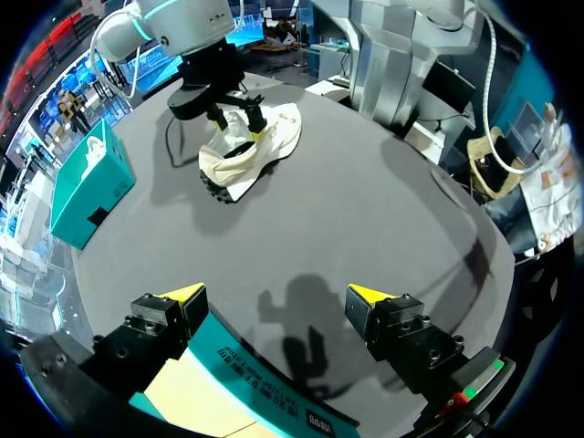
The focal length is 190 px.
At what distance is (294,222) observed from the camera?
35.1cm

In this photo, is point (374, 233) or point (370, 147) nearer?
point (374, 233)

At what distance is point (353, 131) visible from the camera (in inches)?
17.74

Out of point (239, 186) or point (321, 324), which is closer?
point (321, 324)

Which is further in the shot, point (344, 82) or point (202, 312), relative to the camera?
point (344, 82)

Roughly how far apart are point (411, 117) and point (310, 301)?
1126 mm

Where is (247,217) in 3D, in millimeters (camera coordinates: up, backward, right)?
(0, -359, -69)

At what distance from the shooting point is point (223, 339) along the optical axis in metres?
0.24

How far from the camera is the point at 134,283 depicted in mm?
304

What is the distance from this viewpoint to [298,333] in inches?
10.51

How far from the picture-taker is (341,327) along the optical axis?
0.27 meters

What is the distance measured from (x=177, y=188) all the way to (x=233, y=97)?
26.9cm

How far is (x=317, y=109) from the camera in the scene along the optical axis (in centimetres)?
49.6

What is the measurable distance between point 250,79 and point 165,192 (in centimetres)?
55.4

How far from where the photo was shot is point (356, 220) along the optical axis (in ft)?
1.14

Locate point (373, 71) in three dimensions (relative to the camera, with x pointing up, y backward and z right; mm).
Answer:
(575, -537, 352)

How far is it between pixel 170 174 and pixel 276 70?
2.67 metres

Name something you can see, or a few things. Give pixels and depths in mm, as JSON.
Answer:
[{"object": "shoe", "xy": [250, 151], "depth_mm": 335}]
